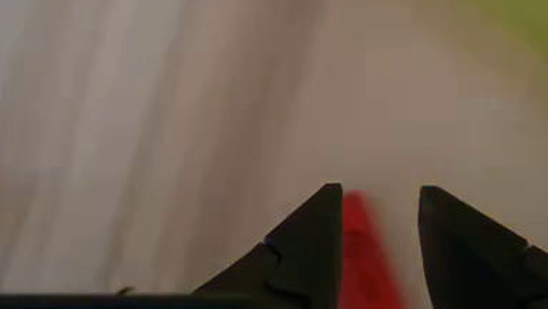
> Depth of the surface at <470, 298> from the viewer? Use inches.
2.9 in.
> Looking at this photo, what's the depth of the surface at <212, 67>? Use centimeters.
18.3 cm.
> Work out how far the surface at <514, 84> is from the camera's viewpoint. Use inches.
6.0 in.
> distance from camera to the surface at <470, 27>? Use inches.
6.2 in.
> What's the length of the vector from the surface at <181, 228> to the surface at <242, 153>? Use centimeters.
3.7 cm.
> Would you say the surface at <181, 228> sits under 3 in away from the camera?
No.
